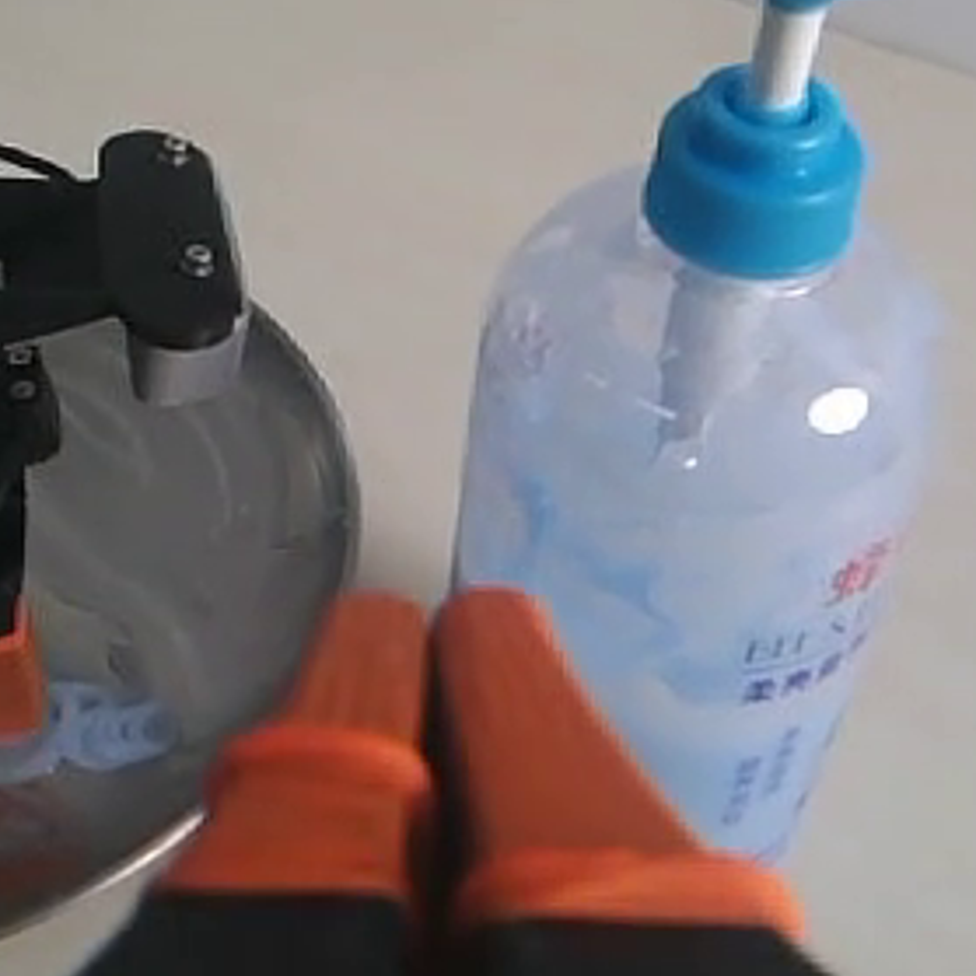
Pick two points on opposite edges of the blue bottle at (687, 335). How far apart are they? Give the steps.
Real span: about 8.1 cm
Endpoints: (489, 309), (933, 368)
Span in the image = sqrt((933 - 489)^2 + (368 - 309)^2) = 448 px
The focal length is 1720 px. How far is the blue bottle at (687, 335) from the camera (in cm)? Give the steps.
Distance = focal length * real span / span in the image = 1720 * 8.1 / 448 = 31.1 cm
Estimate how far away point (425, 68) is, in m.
0.674
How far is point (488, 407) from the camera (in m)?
0.330
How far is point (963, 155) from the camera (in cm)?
65.3
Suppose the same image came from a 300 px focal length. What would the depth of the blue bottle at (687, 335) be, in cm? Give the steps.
Distance = focal length * real span / span in the image = 300 * 8.1 / 448 = 5.4 cm
